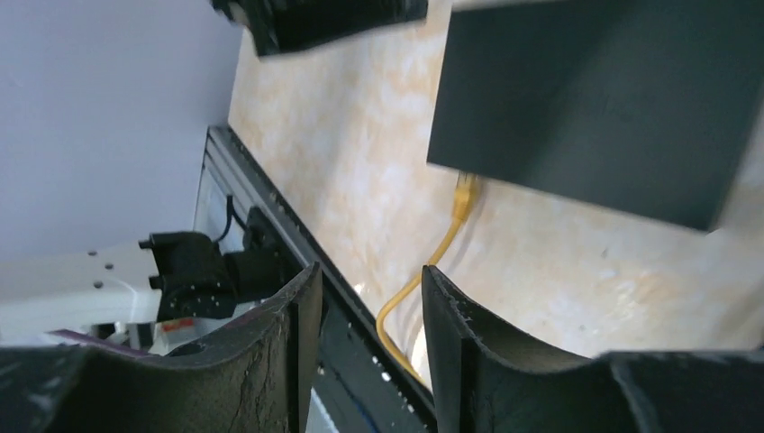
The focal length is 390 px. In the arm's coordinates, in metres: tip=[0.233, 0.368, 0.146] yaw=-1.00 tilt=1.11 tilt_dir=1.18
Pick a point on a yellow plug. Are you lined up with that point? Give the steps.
Yellow plug: pixel (464, 188)
Spot straight below the gripper: (537, 247)
Error right in the picture ≈ -0.042 m
Error up in the picture ≈ 0.036 m
Picture right, in the arm's axes = (cos(yaw), sin(yaw)) = (cos(-1.00), sin(-1.00)) = (0.540, -0.841)
Picture up, in the arm's axes = (-sin(yaw), cos(yaw)) = (0.841, 0.540)
Move = error right * picture right + error up * picture up = -0.042 * (0.540, -0.841) + 0.036 * (0.841, 0.540) = (0.008, 0.055) m
Goal = tip + move = (0.233, 0.368) + (0.008, 0.055) = (0.241, 0.423) m
Length of the move = sqrt(0.008^2 + 0.055^2) = 0.056 m
Lined up (within 0.02 m)? 0.056 >= 0.02, so no
